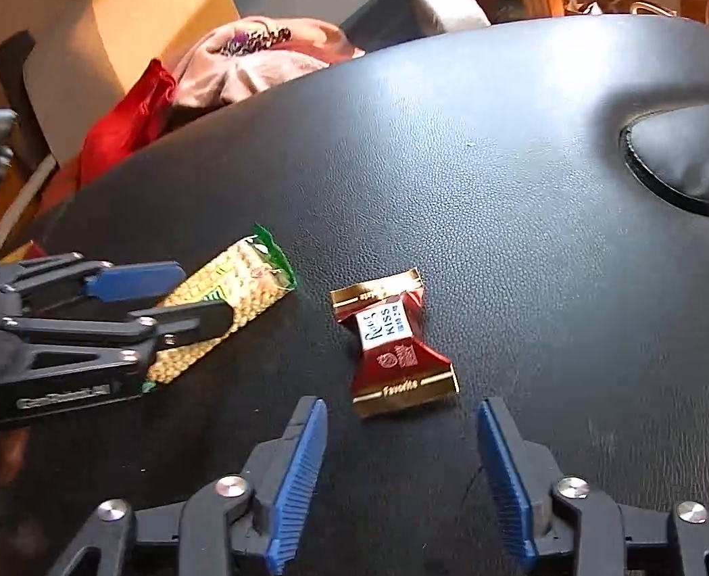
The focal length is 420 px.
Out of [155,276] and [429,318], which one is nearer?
[429,318]

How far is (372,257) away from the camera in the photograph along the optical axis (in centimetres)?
21.5

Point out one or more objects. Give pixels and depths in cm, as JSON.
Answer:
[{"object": "cracker packet", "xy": [245, 283], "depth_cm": 21.0}]

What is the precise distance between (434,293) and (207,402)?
123mm

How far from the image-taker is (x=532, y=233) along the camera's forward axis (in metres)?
0.188

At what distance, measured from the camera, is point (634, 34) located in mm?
286

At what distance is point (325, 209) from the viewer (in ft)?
0.830

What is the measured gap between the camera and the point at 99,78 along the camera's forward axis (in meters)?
0.872

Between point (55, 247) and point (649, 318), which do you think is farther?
point (55, 247)

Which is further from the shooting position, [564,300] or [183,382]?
[183,382]

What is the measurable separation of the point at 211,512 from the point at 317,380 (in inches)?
4.41

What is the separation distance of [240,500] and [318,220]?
195 millimetres

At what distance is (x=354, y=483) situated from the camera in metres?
0.145

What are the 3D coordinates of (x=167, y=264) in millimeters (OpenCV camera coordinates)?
(-108, -14, 222)

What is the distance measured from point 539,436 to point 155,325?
0.502 ft

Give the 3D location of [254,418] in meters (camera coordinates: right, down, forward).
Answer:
(-0.046, 0.058, 0.179)

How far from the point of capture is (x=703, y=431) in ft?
0.343

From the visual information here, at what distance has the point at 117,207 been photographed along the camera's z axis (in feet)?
1.306
